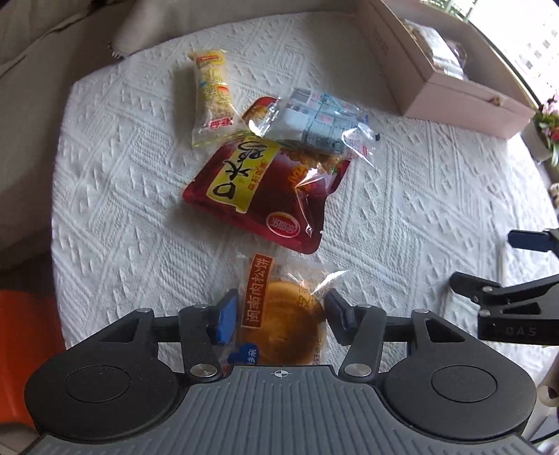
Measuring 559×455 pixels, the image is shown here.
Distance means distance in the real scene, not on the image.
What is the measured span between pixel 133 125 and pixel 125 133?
0.037 ft

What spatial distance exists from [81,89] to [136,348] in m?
0.33

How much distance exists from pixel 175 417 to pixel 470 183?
298mm

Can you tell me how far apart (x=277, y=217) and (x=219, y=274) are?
0.184ft

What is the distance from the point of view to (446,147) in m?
0.23

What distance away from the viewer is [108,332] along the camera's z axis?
7.1 centimetres

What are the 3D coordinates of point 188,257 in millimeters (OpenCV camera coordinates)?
(-66, 18, 178)

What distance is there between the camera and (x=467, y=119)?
0.731 ft

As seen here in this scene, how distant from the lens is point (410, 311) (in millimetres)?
180

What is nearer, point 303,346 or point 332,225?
point 303,346

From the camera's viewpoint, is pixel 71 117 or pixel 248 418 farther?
pixel 71 117

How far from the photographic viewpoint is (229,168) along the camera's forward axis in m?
0.18

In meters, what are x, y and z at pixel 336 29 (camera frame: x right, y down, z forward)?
(0.075, -0.272, 0.267)

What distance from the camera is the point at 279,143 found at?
0.623ft

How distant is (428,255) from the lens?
0.19m

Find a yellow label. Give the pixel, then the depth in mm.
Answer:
(237, 185), 177 mm

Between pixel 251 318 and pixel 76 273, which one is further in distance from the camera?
pixel 76 273

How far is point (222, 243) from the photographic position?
0.18 meters

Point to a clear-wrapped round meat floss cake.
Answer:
(283, 329)

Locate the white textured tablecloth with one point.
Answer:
[122,175]

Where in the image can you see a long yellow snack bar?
[211,95]
